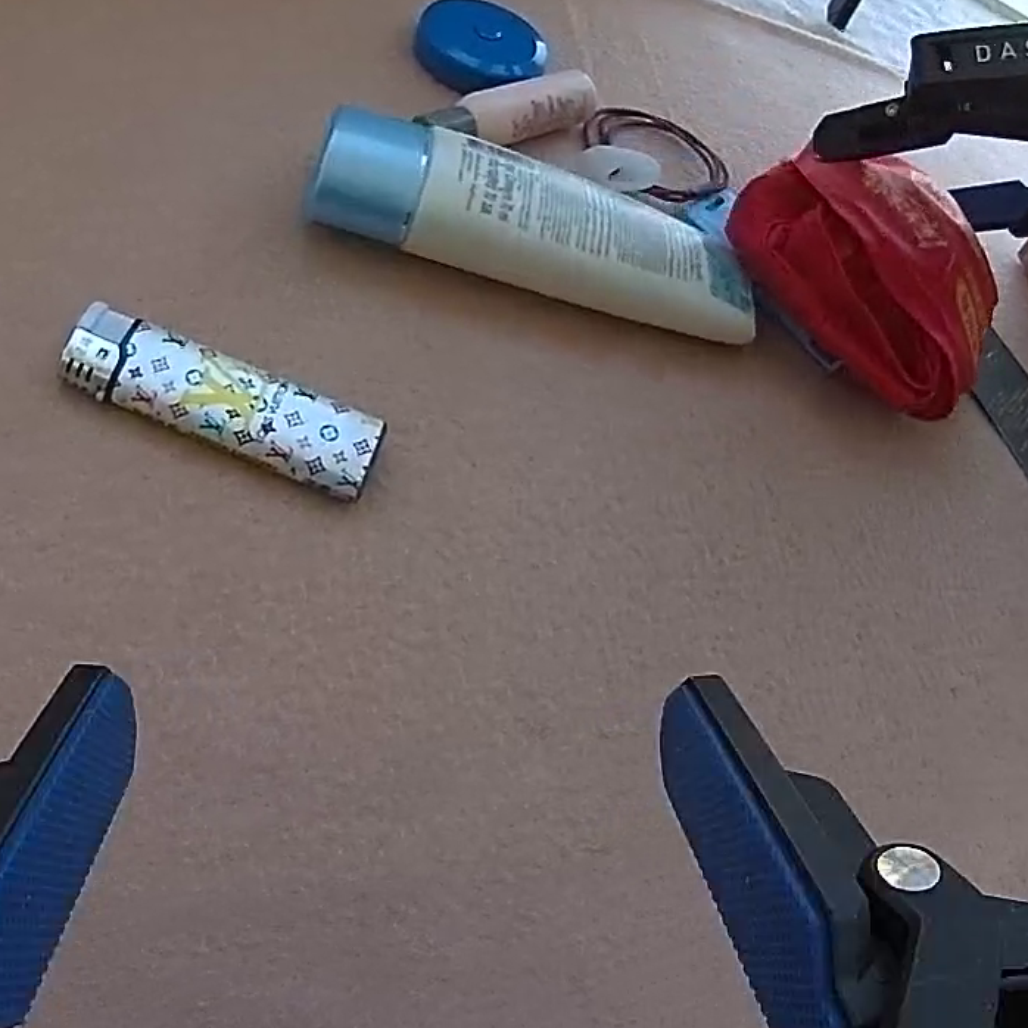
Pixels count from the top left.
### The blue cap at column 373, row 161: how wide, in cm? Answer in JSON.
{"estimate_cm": 3.0}

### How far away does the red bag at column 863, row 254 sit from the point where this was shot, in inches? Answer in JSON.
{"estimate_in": 10.2}

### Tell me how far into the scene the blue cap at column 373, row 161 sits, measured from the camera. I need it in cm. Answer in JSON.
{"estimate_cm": 24.2}

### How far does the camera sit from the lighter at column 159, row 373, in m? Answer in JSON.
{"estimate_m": 0.215}

